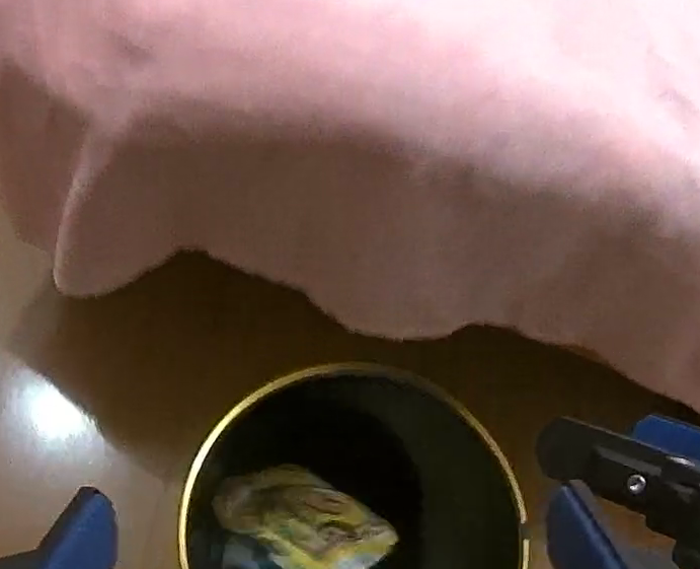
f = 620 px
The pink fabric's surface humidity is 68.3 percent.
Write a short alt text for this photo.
A gripper's view down into a gold-rimmed black bin holding a crumpled yellow wrapper, beside draped pink fabric.
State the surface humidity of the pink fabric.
68.3 percent
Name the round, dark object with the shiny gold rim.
It looks like a trash bin.
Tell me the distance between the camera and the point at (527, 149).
The camera is 13.4 inches from the point at (527, 149).
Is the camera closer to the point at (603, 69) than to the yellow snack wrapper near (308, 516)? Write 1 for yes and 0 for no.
1
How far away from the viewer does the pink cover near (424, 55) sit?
Its depth is about 13.1 inches.
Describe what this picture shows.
Pink fabric hangs over a shiny brown floor, and below it a dark round container with a gold rim holds a crumpled yellowish item, with blue and black gripper parts at the edges.
